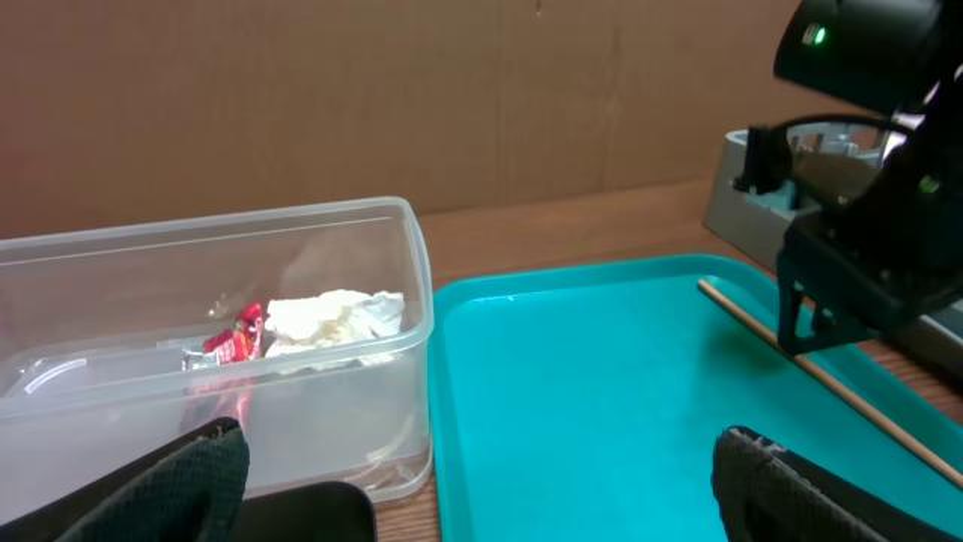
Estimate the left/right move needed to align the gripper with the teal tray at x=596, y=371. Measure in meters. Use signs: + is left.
-0.083

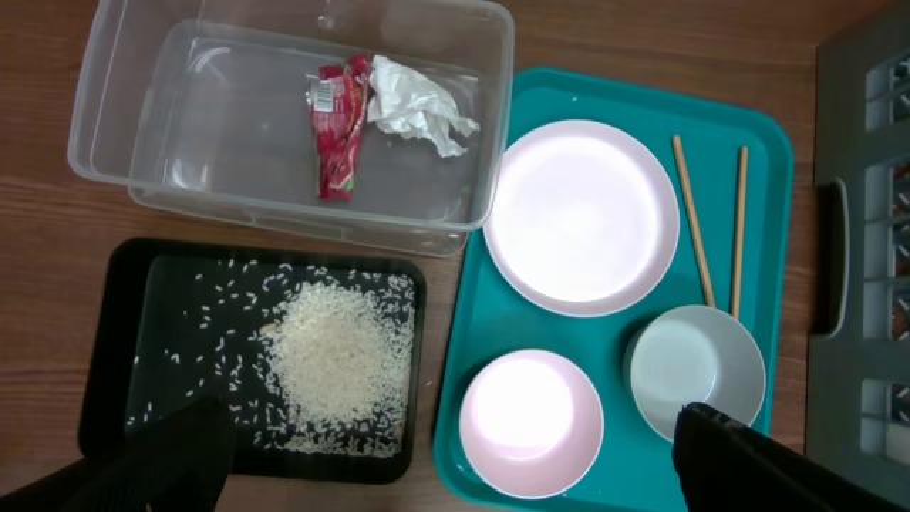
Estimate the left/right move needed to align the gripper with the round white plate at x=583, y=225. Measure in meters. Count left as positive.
-0.123

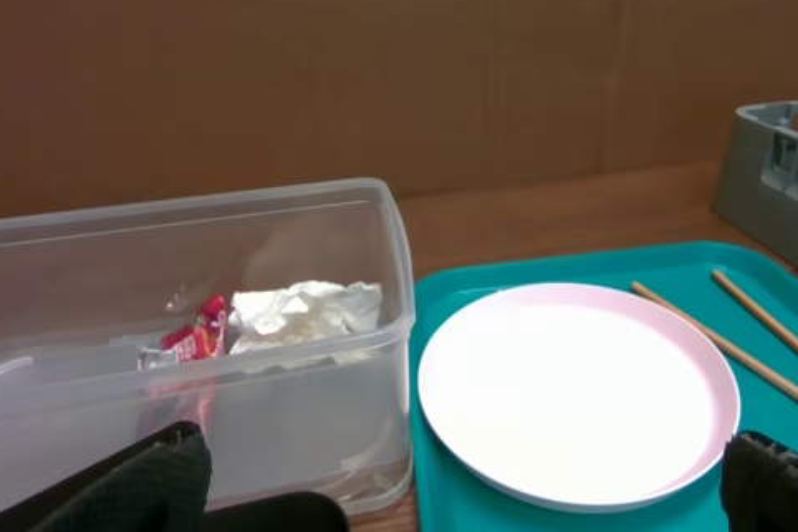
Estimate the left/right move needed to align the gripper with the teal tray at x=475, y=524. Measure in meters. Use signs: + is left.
-0.004

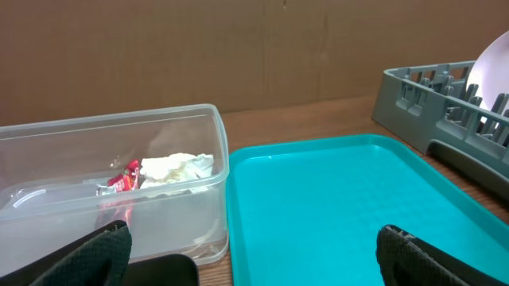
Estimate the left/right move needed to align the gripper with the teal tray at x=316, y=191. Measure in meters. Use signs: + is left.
-0.087

